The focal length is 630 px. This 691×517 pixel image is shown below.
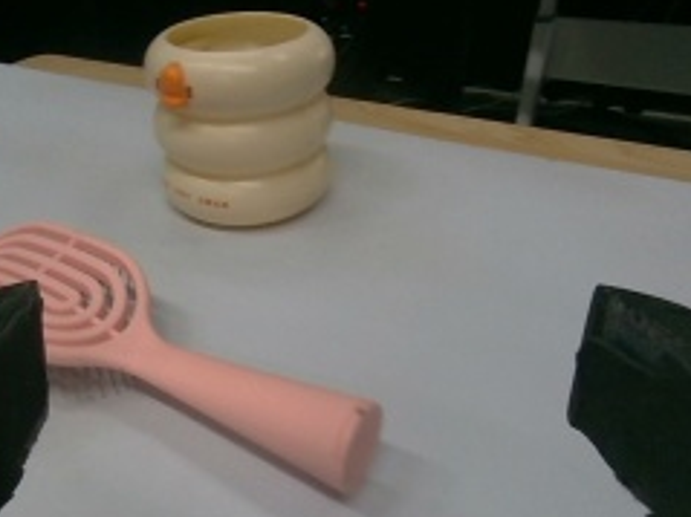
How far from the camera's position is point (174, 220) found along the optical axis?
0.362 m

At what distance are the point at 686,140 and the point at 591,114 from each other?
25.4 cm

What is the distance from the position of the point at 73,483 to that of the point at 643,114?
209.9 cm

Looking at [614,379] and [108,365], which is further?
[108,365]

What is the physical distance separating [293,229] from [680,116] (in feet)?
6.406

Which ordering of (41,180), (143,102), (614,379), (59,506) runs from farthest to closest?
(143,102)
(41,180)
(59,506)
(614,379)

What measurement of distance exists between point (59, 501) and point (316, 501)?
9.0cm

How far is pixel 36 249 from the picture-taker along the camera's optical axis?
27.9cm

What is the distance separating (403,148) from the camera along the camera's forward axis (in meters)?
0.449

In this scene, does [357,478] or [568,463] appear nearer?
[357,478]

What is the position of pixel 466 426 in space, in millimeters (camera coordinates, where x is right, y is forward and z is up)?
(44, 243, -63)

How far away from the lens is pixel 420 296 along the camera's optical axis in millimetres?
309

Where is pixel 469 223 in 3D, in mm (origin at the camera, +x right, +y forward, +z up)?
(67, 366, 19)

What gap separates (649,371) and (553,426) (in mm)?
174

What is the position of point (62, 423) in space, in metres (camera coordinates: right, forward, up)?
(-0.112, 0.232, -0.065)

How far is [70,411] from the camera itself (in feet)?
0.778

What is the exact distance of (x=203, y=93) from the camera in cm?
30.6

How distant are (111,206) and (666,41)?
154.6 centimetres

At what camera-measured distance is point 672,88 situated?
1.627 metres

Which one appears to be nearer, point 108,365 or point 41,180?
point 108,365

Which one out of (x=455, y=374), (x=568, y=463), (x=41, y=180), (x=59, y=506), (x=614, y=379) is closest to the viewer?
(x=614, y=379)

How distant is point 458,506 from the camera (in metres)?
0.214

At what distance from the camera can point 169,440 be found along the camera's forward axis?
0.229 metres
